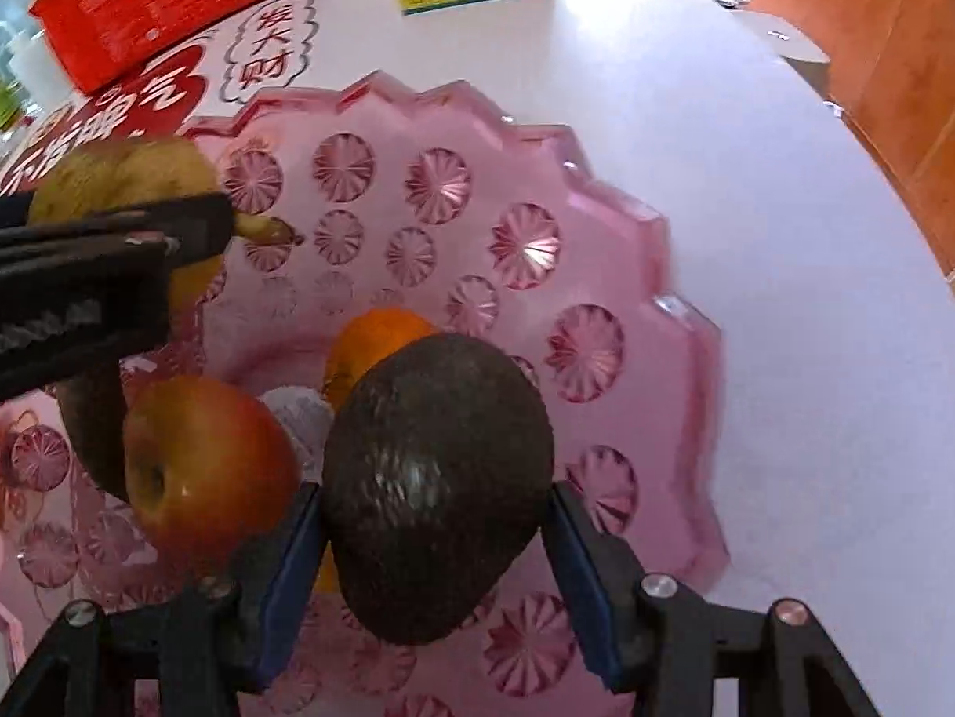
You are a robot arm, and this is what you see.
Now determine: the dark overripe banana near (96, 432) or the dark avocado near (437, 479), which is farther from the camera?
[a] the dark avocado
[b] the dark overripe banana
[b] the dark overripe banana
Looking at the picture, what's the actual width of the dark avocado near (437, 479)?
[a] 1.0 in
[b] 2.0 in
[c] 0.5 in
[b] 2.0 in
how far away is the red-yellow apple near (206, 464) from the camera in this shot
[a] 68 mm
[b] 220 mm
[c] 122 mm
[c] 122 mm
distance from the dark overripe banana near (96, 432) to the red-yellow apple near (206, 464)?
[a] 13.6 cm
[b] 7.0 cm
[b] 7.0 cm
